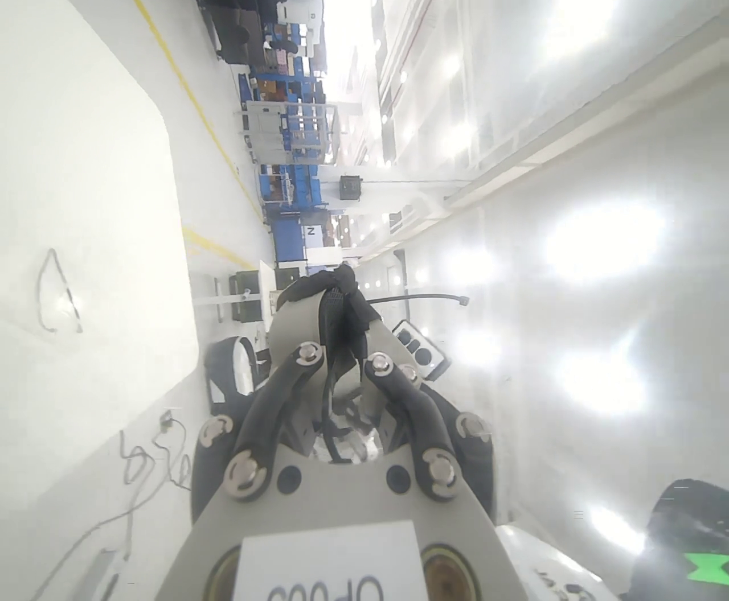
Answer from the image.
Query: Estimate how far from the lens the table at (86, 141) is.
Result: Roughly 0.31 m from the viewpoint.
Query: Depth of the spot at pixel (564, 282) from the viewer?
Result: The camera is 2.55 m from the spot at pixel (564, 282).
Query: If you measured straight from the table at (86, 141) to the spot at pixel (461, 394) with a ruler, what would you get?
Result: I'd say 5.31 m.
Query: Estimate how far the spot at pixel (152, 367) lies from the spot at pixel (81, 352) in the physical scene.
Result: ~0.14 m
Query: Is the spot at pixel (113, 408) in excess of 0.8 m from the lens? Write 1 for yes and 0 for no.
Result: 0
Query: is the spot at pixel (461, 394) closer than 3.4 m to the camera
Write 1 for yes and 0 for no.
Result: 0
